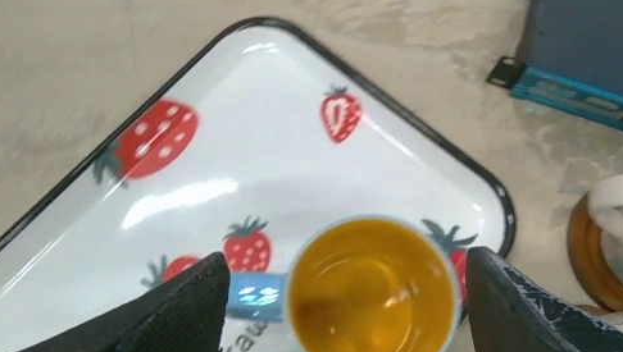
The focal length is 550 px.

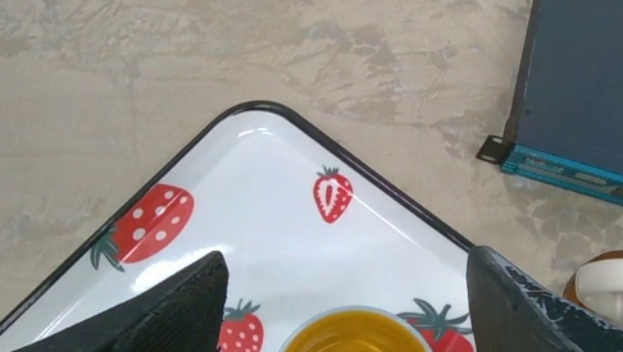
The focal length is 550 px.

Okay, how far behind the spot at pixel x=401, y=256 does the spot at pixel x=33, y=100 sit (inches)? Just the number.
2.4
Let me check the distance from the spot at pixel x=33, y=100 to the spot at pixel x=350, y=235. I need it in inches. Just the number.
11.0
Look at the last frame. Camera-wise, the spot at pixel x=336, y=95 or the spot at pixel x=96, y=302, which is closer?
spot at pixel x=96, y=302
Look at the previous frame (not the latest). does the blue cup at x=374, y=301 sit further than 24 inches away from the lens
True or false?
False.
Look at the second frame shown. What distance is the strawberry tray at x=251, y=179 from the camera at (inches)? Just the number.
17.1
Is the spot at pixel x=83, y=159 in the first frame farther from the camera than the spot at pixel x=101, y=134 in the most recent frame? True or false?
False.
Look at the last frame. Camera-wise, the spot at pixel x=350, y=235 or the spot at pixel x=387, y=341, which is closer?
spot at pixel x=387, y=341
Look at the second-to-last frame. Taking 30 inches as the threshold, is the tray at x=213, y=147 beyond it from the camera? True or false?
False.
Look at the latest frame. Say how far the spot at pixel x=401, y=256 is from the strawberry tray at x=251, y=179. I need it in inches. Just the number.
5.1
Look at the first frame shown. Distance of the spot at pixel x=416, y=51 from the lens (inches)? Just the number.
17.2
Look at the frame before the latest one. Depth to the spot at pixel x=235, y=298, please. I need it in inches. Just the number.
11.0
